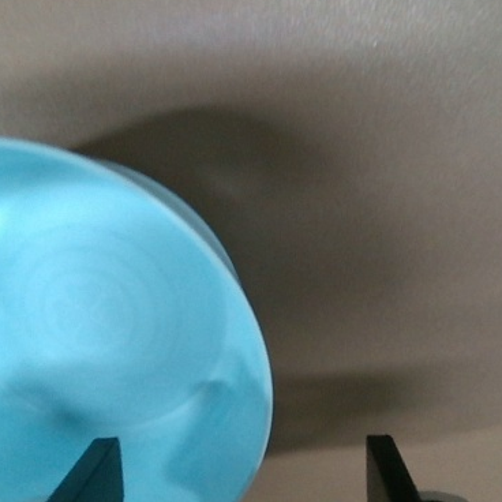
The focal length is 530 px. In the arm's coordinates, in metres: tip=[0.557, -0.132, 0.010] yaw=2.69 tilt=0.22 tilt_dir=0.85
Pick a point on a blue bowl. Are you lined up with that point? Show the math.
Blue bowl: pixel (40, 304)
Spot straight below the gripper: (249, 425)
Gap right in the image ≈ -0.066 m
Gap up in the image ≈ 0.044 m
Image right, in the arm's axes = (cos(yaw), sin(yaw)) = (cos(2.69), sin(2.69)) = (-0.900, 0.436)
Image up, in the arm's axes = (-sin(yaw), cos(yaw)) = (-0.436, -0.900)
Move = gap right · image right + gap up · image up = -0.066 · (-0.900, 0.436) + 0.044 · (-0.436, -0.900) = (0.040, -0.068) m
New position = tip + move = (0.557, -0.132) + (0.040, -0.068) = (0.597, -0.200) m
Distance to move = √(0.040² + (-0.068)²) = 0.079 m
Lined up (within 0.02 m)? 0.079 ≥ 0.02, so no
